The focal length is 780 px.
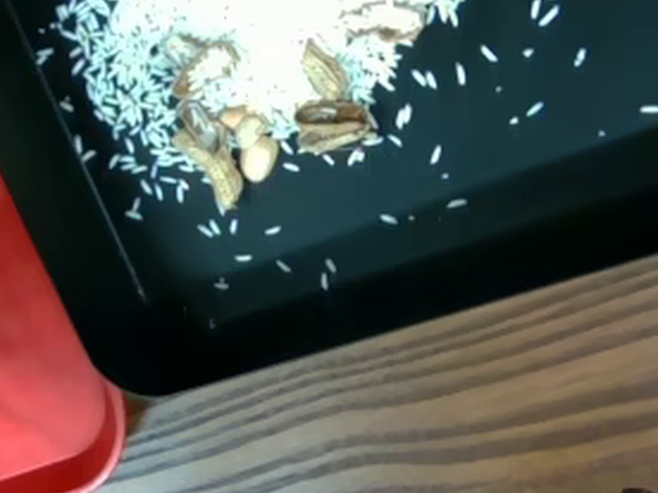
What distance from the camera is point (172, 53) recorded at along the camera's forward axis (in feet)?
0.900

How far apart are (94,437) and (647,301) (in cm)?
22.8

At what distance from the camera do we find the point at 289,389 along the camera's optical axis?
31.4cm

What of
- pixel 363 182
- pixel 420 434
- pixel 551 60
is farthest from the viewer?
pixel 420 434

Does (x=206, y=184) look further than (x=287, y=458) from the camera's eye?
No

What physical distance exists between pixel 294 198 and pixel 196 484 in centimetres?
13.9

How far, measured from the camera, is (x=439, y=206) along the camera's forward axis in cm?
27.9

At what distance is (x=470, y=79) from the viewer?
26.4cm

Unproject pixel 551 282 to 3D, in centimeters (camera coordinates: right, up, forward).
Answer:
(6.7, -1.1, 24.6)

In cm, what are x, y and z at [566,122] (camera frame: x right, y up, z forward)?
(7.7, 4.1, 26.4)

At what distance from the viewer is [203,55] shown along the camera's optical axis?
0.270 metres

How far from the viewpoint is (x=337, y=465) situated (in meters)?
0.321

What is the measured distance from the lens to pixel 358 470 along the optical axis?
1.048 ft

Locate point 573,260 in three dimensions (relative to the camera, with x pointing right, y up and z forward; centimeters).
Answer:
(7.5, -0.4, 25.3)

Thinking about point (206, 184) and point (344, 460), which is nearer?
point (206, 184)

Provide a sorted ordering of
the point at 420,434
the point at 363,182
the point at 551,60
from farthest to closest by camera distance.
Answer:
1. the point at 420,434
2. the point at 363,182
3. the point at 551,60

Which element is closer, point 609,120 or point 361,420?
point 609,120

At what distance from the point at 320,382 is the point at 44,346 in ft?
0.395

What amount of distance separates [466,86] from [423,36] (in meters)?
0.022

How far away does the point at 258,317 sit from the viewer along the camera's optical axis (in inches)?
11.82

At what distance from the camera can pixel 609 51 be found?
0.839 ft

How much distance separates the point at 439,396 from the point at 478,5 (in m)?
0.144

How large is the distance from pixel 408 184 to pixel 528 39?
0.061 meters
